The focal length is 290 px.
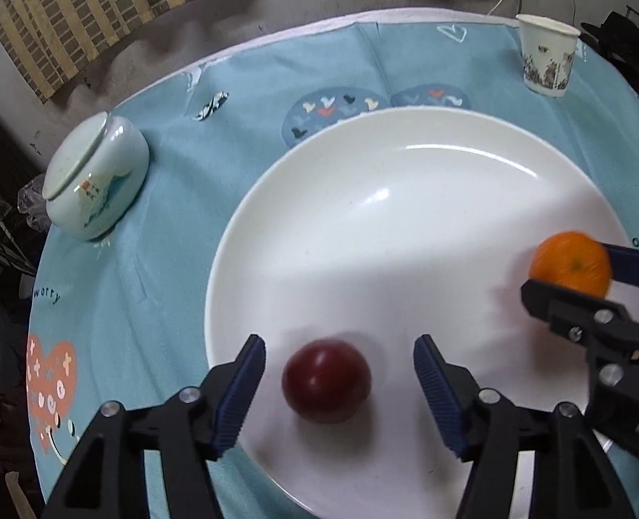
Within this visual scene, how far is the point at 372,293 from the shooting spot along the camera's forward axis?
0.156 metres

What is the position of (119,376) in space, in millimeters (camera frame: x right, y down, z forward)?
(-153, 87, 168)

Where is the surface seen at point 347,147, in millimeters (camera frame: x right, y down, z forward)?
(18, -73, 180)

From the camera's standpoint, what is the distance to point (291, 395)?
4.44 inches

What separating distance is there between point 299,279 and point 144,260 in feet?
0.450

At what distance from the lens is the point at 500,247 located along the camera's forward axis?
0.147 metres

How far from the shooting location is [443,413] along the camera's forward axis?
0.075 meters

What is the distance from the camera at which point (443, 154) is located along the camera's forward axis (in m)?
0.176

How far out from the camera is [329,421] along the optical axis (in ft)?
0.364

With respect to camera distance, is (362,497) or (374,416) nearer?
(362,497)

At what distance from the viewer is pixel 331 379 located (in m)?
0.107

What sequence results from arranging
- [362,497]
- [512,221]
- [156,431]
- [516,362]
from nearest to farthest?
[156,431] < [362,497] < [516,362] < [512,221]

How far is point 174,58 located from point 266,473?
3.381ft

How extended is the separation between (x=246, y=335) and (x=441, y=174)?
0.513 feet

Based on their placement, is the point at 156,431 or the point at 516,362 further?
the point at 516,362

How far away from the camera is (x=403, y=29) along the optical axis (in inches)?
10.87

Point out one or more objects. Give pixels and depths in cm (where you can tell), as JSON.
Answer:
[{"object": "dark red plum", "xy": [325, 380], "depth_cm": 10.7}, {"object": "pale lidded ceramic jar", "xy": [95, 182], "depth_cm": 19.4}, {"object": "paper cup", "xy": [547, 54]}, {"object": "large white plate", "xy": [413, 228], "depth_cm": 16.6}, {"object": "orange", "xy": [569, 268], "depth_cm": 9.2}]

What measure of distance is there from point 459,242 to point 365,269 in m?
0.059
